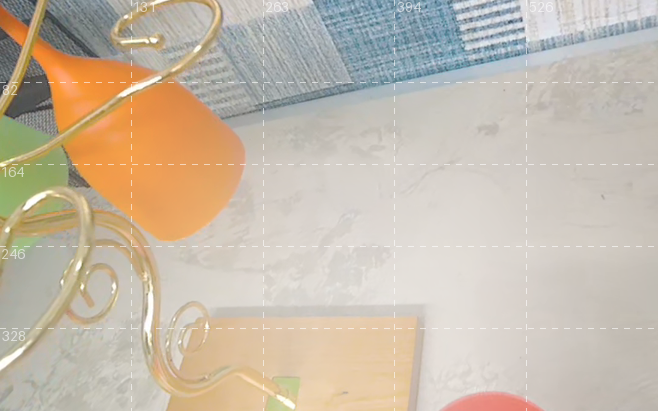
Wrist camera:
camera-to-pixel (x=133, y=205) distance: 15 in
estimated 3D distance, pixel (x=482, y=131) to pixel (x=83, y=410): 18 in
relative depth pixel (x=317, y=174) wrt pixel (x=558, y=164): 5 in
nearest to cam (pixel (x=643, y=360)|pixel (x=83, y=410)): Pixel (x=643, y=360)
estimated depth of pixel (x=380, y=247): 21 in
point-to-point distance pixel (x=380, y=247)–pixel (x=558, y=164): 7 in
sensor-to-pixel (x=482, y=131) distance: 22 in
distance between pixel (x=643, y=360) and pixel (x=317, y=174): 14 in
